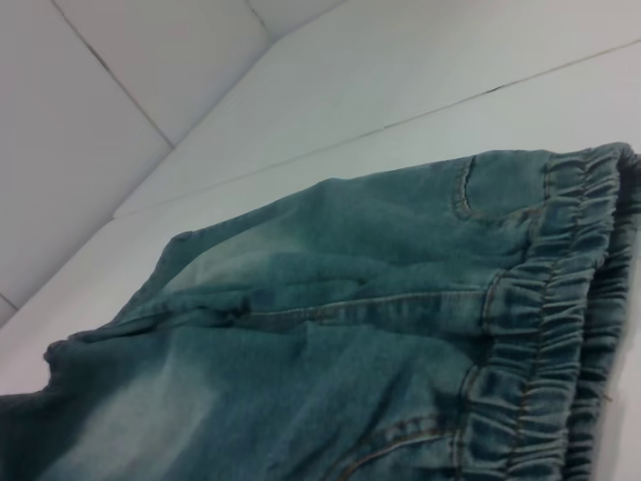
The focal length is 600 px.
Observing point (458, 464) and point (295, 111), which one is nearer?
point (458, 464)

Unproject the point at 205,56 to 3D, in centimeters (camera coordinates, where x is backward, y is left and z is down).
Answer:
(-119.7, 23.7, -36.4)

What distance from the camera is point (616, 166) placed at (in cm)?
31.8

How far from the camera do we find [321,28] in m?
1.20

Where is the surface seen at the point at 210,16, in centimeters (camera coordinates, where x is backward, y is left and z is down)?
(-121.0, 22.9, -44.7)

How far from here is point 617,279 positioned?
0.947 ft

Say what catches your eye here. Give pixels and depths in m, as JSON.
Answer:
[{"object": "gathered waistband", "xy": [561, 332], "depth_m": 0.275}]

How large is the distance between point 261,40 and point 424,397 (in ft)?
3.76

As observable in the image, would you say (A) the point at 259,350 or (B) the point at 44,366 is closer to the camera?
(A) the point at 259,350

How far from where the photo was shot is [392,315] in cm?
34.1

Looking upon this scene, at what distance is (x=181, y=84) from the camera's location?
3.784ft

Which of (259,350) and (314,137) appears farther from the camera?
(314,137)

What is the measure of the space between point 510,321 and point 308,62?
0.83m

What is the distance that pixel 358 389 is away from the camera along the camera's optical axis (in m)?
0.31

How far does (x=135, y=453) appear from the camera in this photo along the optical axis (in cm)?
41.0

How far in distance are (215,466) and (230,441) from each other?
0.052 feet

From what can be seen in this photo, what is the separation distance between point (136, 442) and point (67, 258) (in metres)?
0.64

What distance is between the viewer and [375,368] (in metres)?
0.31
